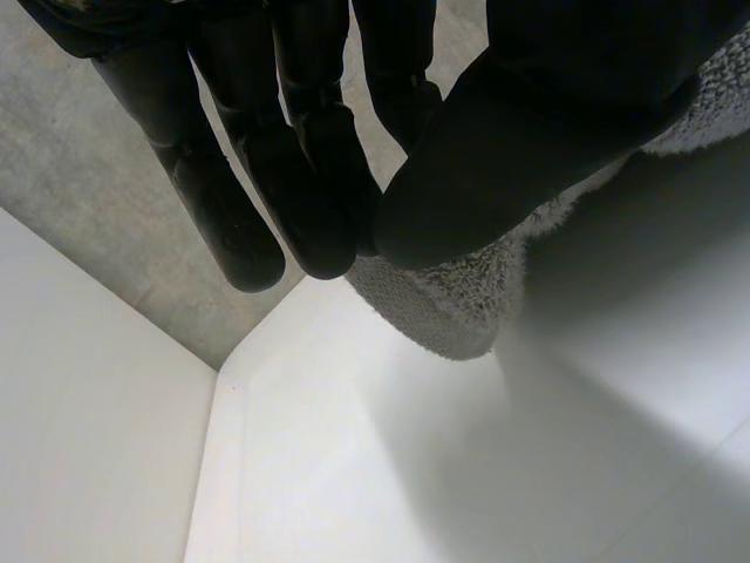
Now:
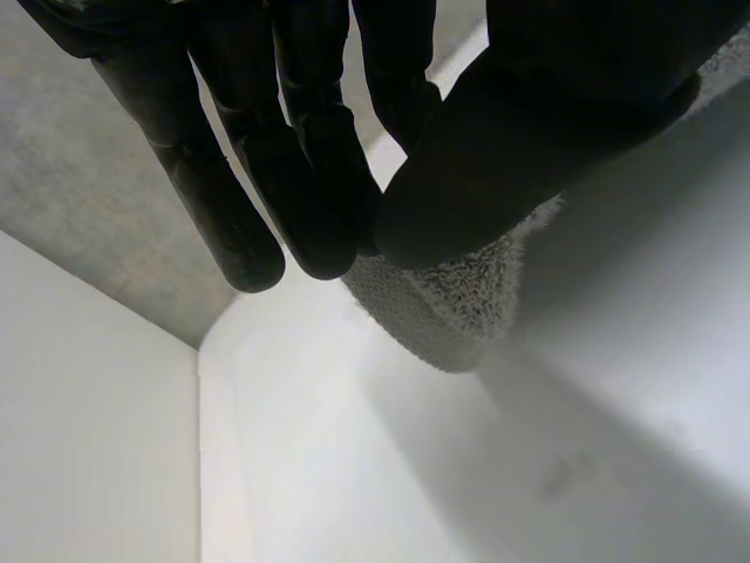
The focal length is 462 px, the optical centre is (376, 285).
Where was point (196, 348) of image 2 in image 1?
[216, 370]
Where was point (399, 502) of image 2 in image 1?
out of view
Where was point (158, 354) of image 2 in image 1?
[172, 371]
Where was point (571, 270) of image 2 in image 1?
[701, 269]
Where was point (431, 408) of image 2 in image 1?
[486, 458]
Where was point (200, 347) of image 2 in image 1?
[221, 369]
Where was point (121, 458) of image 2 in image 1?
[98, 486]
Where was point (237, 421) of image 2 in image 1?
[242, 454]
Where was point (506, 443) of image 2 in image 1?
[611, 525]
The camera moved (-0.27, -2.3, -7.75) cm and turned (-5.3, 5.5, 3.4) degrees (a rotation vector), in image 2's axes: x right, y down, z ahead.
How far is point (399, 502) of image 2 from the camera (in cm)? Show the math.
Match in image 1: out of view, so can't triangulate
Estimated depth ~ 26.2 cm
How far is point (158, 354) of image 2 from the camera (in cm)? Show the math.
Match in image 1: (172, 371)
Lens distortion: small
Without the rotation = (172, 371) rotated by (5.3, -5.5, -3.4) degrees = (124, 344)
Parallax in x = 124 - 158 = -34 px
Pixels from centre = 124 - 376 = -252 px
Depth = (focal length * move right - pixels from centre * move ahead) / parallax = (462 * (-0.27) - (-252) * (-7.75)) / (-34) = (-124.74 - 1953) / (-34) = -2077.74 / (-34) = 61.1 cm
